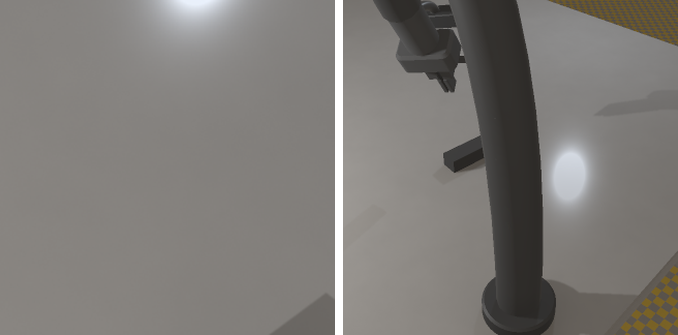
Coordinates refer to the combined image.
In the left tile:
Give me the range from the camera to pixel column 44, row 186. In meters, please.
0.209 meters

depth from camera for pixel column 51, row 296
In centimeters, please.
19.8 centimeters

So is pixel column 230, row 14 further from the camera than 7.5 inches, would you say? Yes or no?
yes

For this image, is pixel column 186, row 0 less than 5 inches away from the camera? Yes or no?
no

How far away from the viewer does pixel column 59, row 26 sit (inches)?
8.9 inches

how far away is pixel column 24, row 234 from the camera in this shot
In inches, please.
8.0 inches

